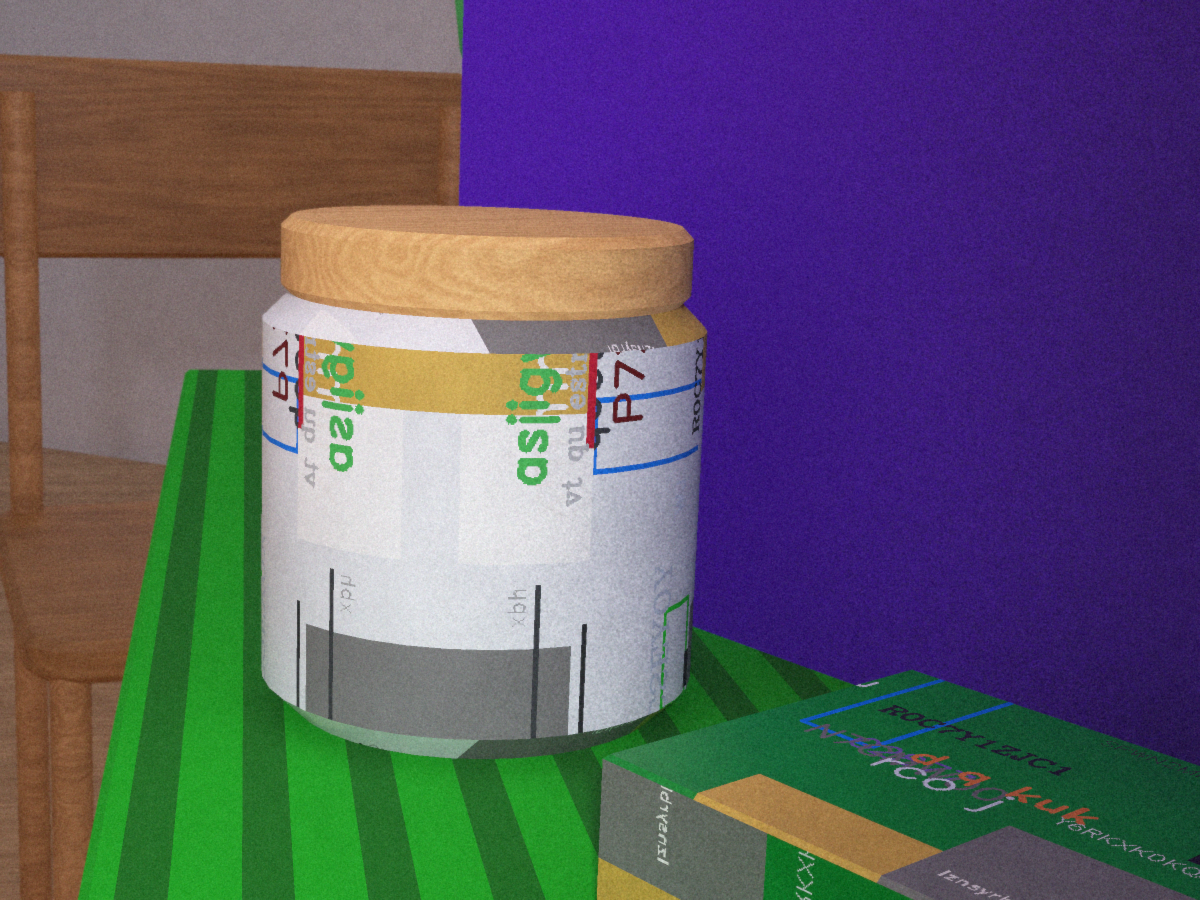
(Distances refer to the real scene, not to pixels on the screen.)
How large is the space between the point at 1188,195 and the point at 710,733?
0.425 ft

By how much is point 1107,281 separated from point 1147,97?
1.32 inches

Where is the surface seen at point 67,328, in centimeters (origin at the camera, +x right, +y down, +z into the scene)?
(-117.3, -26.8, 398.3)

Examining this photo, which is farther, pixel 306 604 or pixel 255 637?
pixel 255 637

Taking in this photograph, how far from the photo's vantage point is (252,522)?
509 mm

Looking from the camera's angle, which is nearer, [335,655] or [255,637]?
[335,655]

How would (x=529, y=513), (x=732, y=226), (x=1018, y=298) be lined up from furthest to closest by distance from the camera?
(x=732, y=226) → (x=1018, y=298) → (x=529, y=513)

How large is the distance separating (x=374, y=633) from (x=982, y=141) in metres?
0.149

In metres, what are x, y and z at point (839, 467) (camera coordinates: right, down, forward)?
(0.051, 0.004, 0.386)

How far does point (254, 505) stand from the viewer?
20.83 inches

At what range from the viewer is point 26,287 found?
1.532 metres

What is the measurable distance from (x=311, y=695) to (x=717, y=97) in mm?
161

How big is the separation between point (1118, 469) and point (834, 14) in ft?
0.370

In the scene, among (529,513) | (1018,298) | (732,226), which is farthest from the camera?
(732,226)

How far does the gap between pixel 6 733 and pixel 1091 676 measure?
7.149ft

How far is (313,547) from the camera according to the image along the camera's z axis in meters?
0.335

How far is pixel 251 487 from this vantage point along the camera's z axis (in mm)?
552

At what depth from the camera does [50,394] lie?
4.033 meters

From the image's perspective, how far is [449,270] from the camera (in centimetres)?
31.7

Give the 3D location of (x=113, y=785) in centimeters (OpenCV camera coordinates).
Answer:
(-8.6, 5.9, 31.8)

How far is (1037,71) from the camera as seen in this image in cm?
33.8

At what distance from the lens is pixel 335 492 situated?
32.9cm

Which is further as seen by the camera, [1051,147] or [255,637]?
[255,637]
